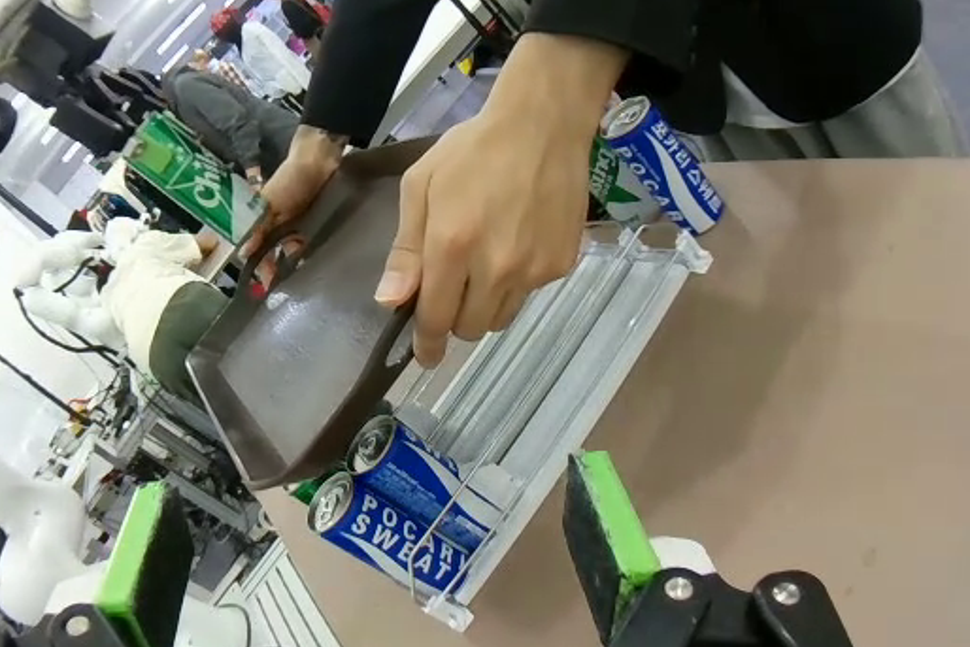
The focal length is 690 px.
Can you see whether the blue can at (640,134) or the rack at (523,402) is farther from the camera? the rack
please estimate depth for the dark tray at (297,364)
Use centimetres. 56.2 centimetres
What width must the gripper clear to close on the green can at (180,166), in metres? 0.051 metres
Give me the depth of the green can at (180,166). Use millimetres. 538 millimetres
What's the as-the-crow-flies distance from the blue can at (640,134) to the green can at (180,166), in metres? 0.382 metres
